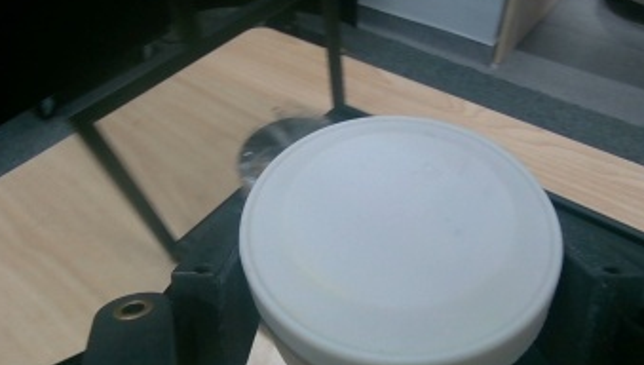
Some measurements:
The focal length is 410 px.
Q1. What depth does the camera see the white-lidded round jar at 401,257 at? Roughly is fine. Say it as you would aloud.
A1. Eight centimetres.

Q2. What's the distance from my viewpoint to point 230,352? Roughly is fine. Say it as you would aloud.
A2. Eight centimetres.

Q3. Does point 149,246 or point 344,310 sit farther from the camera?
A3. Point 149,246.

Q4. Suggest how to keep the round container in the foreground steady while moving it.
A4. Grip its sides evenly and keep it level.

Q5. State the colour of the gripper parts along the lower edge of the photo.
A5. The gripper parts are black or very dark grey.

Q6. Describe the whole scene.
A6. A round, white-topped object fills much of the foreground, with dark gripper parts on both sides of it. Behind it are a wood-toned surface, a dark thin frame and a blurry, clear round item. Grey flooring is visible in the background.

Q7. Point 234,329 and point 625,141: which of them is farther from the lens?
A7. Point 625,141.

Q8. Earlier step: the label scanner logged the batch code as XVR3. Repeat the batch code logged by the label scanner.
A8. XVR3

